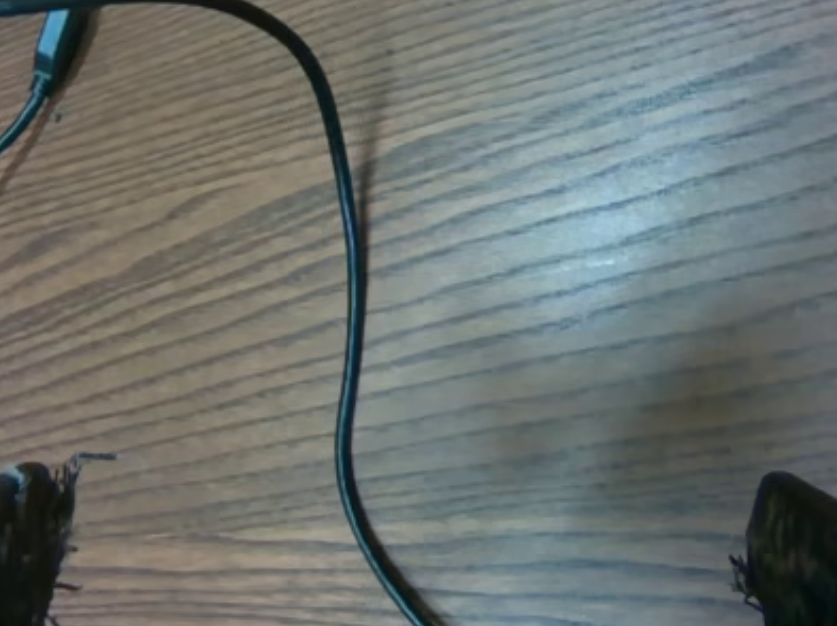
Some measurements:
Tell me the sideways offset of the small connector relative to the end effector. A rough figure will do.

Something like 5 inches left.

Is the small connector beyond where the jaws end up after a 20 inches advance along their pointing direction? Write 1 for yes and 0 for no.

0

